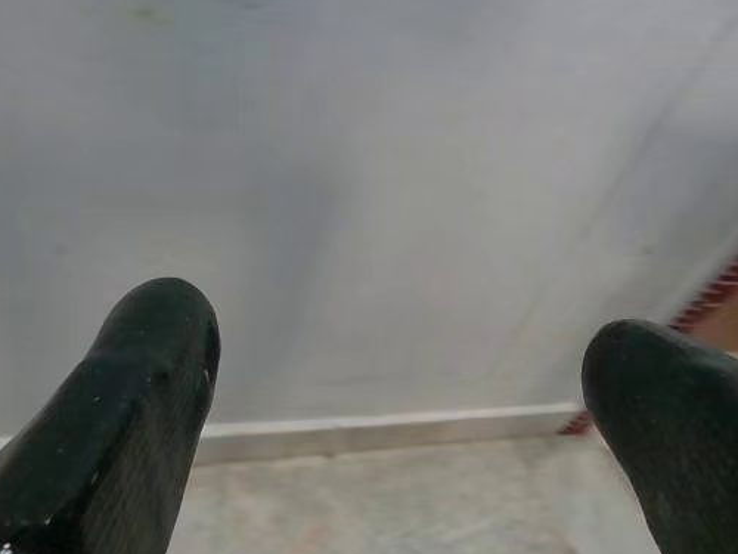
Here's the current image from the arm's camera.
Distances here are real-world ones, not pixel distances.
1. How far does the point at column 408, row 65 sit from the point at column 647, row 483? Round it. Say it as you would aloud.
Forty-nine centimetres
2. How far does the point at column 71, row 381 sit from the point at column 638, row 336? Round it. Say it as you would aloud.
Eight centimetres
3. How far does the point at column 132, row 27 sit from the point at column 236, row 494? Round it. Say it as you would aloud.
Sixty-five centimetres
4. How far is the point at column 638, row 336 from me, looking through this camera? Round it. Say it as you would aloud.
Nine centimetres
